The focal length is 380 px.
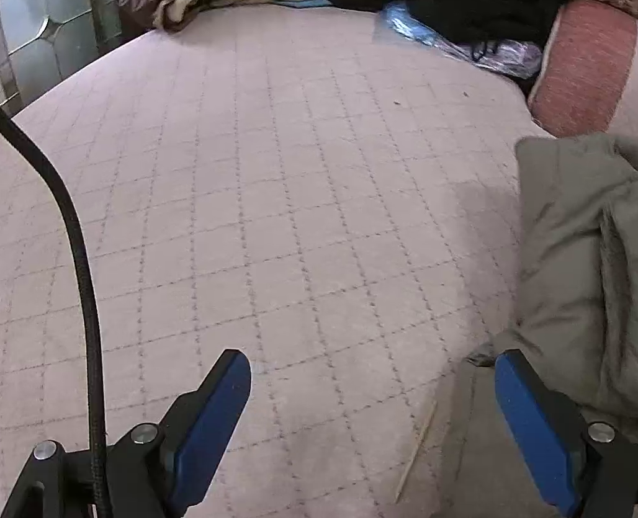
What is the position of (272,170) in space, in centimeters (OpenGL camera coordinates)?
(-3.8, 7.1, -30.0)

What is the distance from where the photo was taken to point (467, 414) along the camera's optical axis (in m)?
0.17

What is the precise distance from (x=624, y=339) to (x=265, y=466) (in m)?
0.20

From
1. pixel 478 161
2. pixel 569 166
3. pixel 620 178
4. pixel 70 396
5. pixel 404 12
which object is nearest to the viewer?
pixel 70 396

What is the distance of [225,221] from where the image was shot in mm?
264

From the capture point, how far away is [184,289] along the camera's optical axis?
22.9cm

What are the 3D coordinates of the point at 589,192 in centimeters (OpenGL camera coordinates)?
(18.7, 4.7, -21.5)

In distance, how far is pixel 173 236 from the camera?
0.829ft

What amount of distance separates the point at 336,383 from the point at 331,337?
28 millimetres

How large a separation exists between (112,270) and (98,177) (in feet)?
0.34

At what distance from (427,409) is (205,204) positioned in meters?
0.20

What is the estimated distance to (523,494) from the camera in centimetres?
12.4

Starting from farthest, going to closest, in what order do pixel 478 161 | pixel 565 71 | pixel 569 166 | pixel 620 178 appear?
pixel 565 71, pixel 478 161, pixel 569 166, pixel 620 178

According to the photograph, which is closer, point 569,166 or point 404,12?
point 569,166

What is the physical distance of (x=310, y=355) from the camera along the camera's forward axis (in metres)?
0.21

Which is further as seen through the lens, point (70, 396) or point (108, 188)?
point (108, 188)

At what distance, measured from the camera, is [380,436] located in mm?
185

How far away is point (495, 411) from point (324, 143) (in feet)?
0.83

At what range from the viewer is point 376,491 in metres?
0.17

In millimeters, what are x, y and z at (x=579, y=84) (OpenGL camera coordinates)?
(342, 239, -387)

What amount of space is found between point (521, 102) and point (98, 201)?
1.690 ft

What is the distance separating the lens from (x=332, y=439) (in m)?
0.18

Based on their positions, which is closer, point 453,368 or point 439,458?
point 439,458
